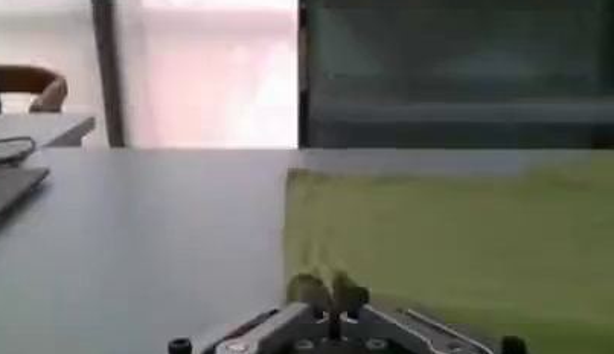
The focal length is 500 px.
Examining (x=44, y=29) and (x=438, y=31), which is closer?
(x=438, y=31)

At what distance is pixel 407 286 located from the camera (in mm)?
356

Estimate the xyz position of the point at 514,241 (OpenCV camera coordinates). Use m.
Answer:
(0.172, 0.054, 0.420)

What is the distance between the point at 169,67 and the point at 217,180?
4.378 feet

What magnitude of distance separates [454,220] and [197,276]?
23.6 centimetres

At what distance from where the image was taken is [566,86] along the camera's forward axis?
1.401 m

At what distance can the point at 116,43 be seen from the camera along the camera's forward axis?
175.2cm

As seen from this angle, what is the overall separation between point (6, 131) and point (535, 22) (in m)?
1.409

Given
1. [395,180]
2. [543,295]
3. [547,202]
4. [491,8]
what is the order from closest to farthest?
[543,295] → [547,202] → [395,180] → [491,8]

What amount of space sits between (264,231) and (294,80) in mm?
1364

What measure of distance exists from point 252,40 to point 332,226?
1.387 m

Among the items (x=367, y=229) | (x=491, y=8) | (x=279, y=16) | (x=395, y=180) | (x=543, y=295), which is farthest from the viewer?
(x=279, y=16)

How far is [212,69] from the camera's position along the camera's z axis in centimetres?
176.4

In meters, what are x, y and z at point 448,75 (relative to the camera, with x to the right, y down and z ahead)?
(0.431, -0.309, 1.531)

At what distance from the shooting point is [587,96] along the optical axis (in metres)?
1.289

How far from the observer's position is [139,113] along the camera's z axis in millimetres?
1834

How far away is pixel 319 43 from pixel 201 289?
1254mm

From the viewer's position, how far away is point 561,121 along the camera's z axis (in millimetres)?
1201

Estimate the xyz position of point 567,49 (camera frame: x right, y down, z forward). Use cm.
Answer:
(78.8, -38.5, 151.8)

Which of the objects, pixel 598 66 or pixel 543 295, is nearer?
pixel 543 295

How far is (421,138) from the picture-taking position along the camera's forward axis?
5.213 feet

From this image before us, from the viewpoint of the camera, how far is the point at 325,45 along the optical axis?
1.508 metres

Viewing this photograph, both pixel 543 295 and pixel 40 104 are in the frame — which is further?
pixel 40 104
